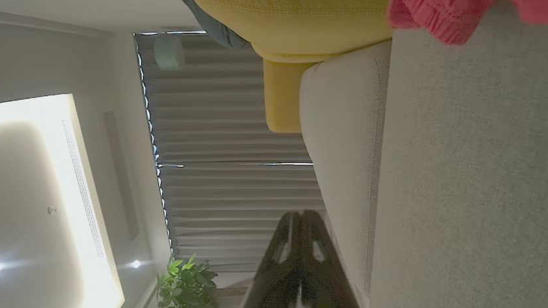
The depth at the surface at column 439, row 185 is 229mm.
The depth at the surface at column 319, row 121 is 1214mm.
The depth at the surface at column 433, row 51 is 248mm.
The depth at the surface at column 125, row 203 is 3833mm.
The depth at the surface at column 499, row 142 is 167mm.
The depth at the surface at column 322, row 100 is 1169mm.
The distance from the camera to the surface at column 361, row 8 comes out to 508mm.
